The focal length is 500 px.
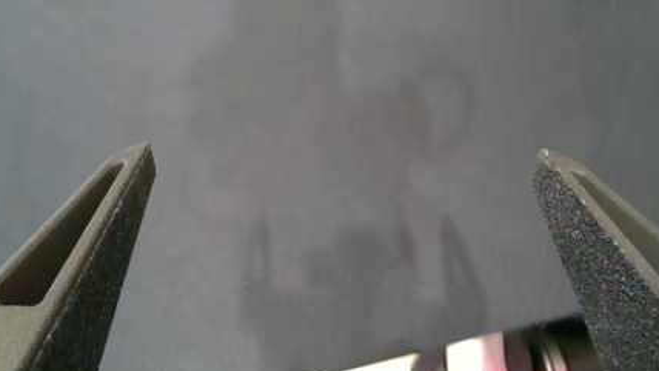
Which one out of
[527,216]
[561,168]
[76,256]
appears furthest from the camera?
[527,216]

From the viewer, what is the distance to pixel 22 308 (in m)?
0.072

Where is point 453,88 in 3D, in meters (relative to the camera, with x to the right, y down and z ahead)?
(0.068, -0.054, 0.280)

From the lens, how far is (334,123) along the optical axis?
11.12 inches

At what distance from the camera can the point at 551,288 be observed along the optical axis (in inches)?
10.77

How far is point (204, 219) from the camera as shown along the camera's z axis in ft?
0.931

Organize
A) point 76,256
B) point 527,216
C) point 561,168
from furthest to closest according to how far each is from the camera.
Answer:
point 527,216 → point 561,168 → point 76,256

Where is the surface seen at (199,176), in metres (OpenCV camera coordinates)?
(-0.075, -0.005, 0.285)

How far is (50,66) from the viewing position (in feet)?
0.956

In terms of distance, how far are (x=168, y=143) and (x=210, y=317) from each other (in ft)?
0.338

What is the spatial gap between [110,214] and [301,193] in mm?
190

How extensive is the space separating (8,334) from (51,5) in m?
0.289

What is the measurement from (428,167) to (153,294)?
172 millimetres

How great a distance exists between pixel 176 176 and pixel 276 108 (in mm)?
70

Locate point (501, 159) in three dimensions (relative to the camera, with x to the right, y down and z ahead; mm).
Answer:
(93, -14, 277)

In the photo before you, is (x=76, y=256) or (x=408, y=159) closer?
(x=76, y=256)

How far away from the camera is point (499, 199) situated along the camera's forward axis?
277mm

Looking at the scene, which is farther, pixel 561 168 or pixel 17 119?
pixel 17 119

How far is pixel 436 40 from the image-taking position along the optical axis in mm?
281

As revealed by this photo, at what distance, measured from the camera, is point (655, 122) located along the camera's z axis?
27.5 centimetres

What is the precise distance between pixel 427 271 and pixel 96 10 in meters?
0.248

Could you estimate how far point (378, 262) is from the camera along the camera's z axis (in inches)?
10.96
